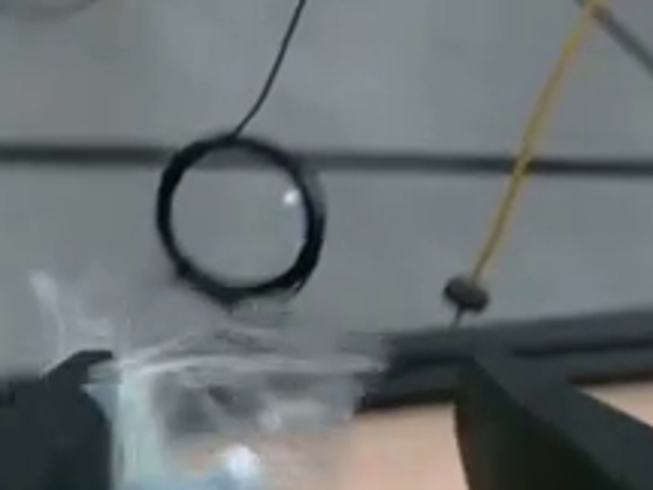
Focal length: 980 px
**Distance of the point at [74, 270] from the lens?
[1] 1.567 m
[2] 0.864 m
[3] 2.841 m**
[1]

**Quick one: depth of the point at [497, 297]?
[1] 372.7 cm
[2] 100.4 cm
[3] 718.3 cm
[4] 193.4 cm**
[4]

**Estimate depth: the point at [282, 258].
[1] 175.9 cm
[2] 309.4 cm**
[1]

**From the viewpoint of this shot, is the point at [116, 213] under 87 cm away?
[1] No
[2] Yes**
[1]

